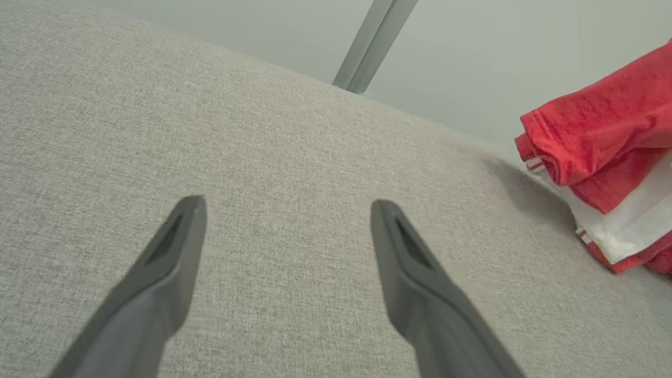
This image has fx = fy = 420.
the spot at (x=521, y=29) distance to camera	69.5 centimetres.
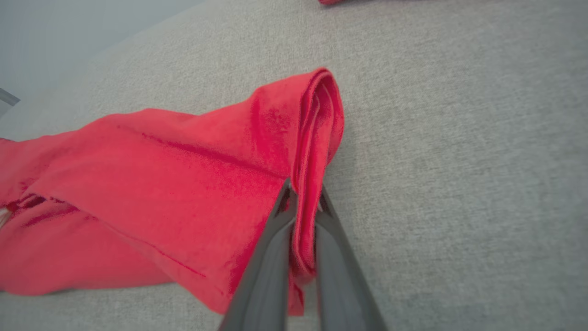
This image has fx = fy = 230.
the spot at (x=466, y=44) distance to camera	12.9 centimetres.
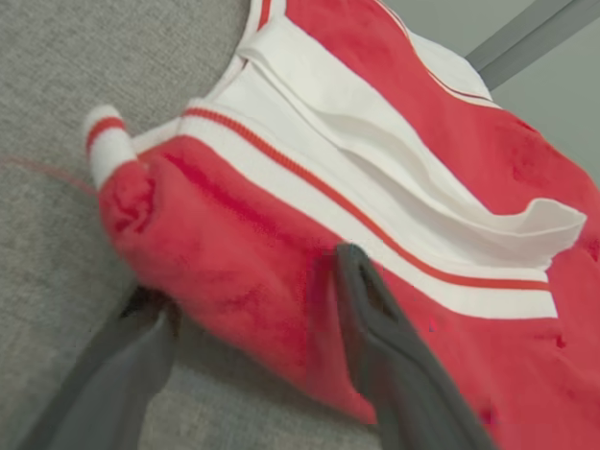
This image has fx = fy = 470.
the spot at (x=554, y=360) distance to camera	16.4 centimetres.
